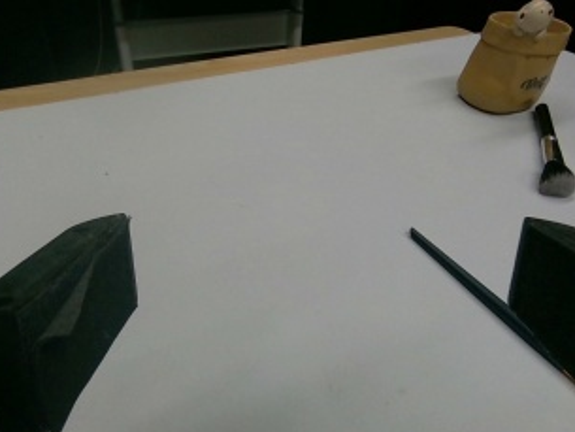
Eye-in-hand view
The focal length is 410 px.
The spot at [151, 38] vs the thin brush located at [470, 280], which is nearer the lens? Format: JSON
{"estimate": "thin brush located at [470, 280]"}
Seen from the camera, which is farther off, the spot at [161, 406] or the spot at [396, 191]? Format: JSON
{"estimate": "spot at [396, 191]"}
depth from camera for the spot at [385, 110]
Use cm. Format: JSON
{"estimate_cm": 40.3}
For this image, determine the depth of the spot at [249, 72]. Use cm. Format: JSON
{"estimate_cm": 45.4}
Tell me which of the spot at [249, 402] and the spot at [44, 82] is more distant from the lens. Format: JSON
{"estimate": "spot at [44, 82]"}
